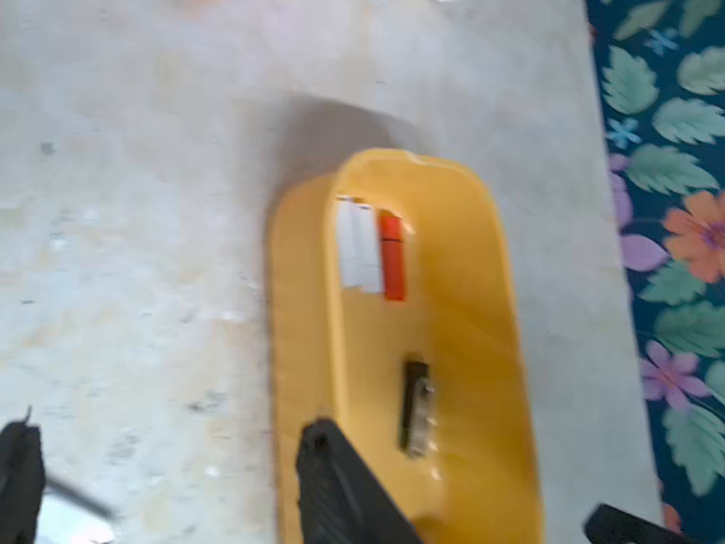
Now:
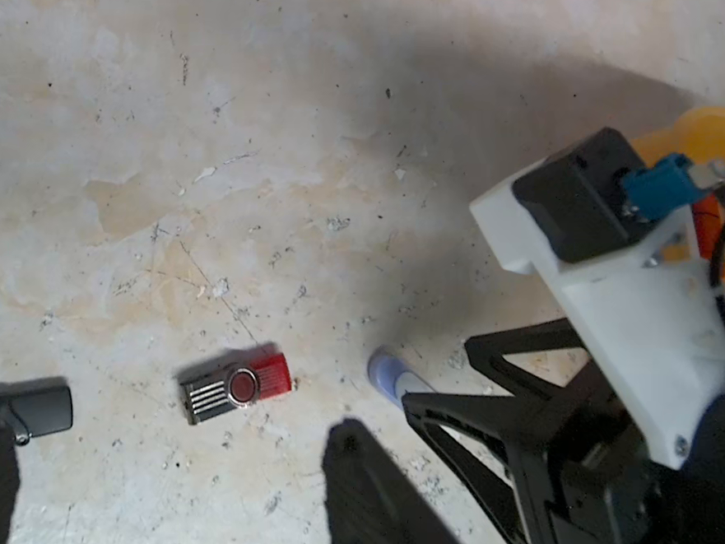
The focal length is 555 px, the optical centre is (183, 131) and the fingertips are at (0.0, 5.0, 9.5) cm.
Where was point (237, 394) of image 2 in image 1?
out of view
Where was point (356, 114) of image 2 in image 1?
[2, 178]
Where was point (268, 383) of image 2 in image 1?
out of view
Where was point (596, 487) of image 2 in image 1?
out of view
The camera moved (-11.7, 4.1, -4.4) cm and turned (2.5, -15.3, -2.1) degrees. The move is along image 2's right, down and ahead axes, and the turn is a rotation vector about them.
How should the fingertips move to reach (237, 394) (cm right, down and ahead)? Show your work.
Match in image 1: out of view, so can't triangulate
Estimated depth ≈ 26.0 cm
Right of the camera ≈ 2.5 cm
Down from the camera ≈ 11.6 cm
From the fingertips = (right, down, depth) − fingertips = (2.5, 11.6, 26.0) − (0.0, 5.0, 9.5) = (2.5, 6.6, 16.5) cm
Is that point where the fingertips would close? no
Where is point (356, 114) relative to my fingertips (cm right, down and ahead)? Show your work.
Match in image 1: (2, 178)
Lens distortion: small
Without the rotation = (2, 178) rotated by (-2.5, 15.3, 2.1) degrees = (154, 196)
Shift in x = 154 − 356 = -202 px
Pixels from centre = 154 − 183 = -29 px
Depth = (focal length × move right − pixels from centre × move ahead) / shift = (555 × (-11.7) − (-29) × (-4.4)) / (-202) = (-6493.5 − 127.6) / (-202) = -6621.1 / (-202) = 32.8 cm
Right of the camera = (x − centre x) × depth / focal length = (356 − 183) × 32.8 / 555 = 10.2 cm
Down from the camera = (y − centre y) × depth / focal length = (114 − 131) × 32.8 / 555 = -1.0 cm
From the fingertips = (right, down, depth) − fingertips = (10.2, -1.0, 32.8) − (0.0, 5.0, 9.5) = (10.2, -6.0, 23.3) cm
Is that point where the fingertips would close? no
